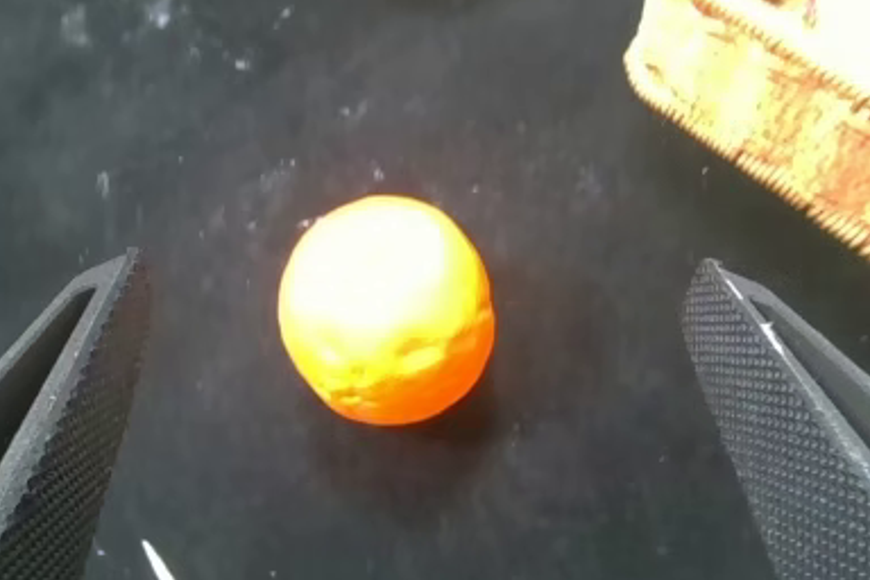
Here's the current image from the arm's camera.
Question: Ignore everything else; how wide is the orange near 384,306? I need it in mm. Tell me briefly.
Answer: Maybe 67 millimetres.

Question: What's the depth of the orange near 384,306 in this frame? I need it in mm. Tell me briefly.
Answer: The depth is 216 millimetres.

